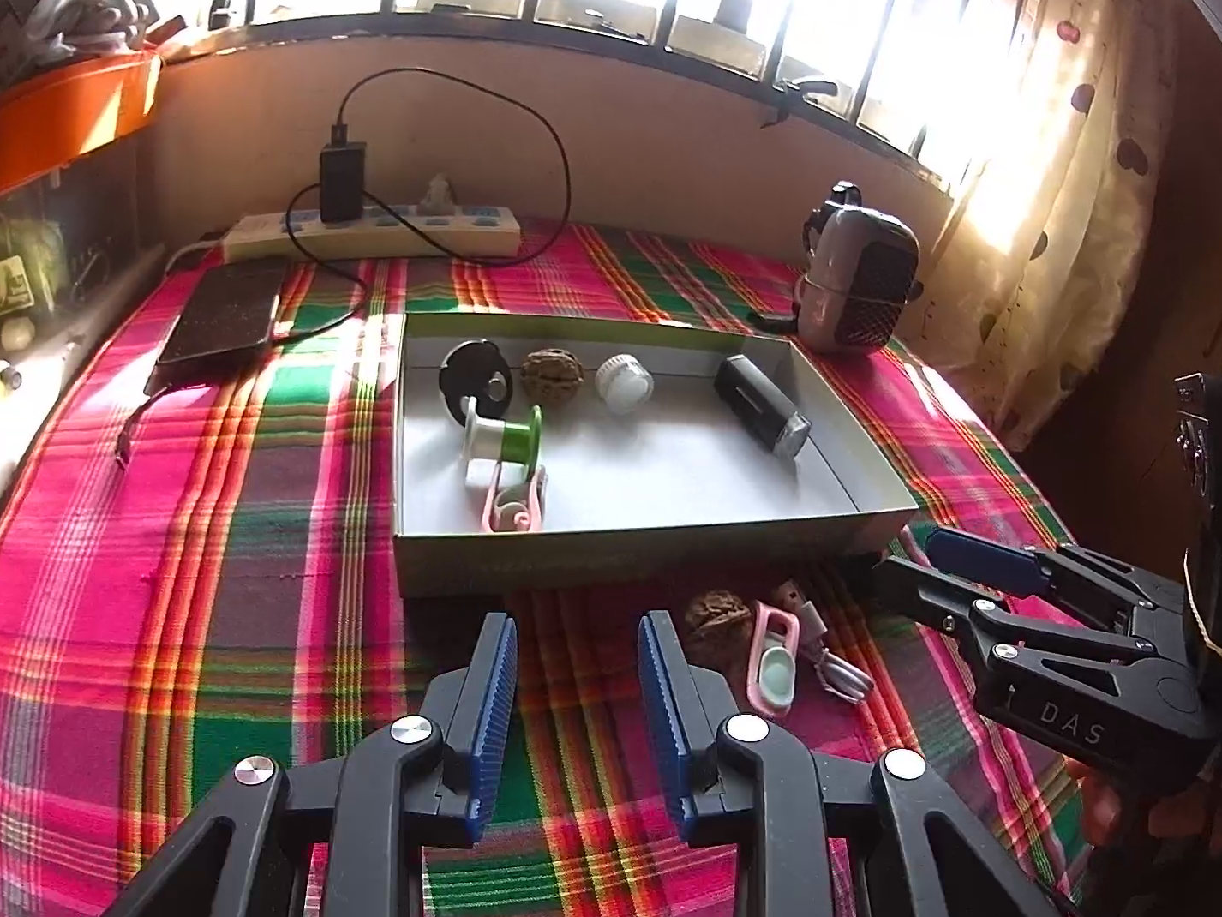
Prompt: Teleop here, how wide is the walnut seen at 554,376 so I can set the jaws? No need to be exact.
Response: Roughly 3 cm.

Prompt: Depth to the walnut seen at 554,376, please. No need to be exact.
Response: Around 26 cm.

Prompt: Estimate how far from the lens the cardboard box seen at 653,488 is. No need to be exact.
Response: Approximately 25 cm.

